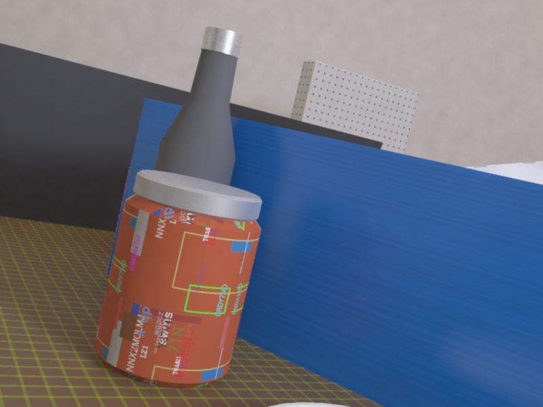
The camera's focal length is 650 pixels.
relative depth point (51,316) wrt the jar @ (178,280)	0.089 metres
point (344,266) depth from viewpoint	0.467 metres
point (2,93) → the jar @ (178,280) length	0.613 metres
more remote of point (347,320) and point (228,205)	Point (347,320)
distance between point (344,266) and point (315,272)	0.024 metres
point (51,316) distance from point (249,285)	0.149 metres
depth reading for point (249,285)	0.515 metres
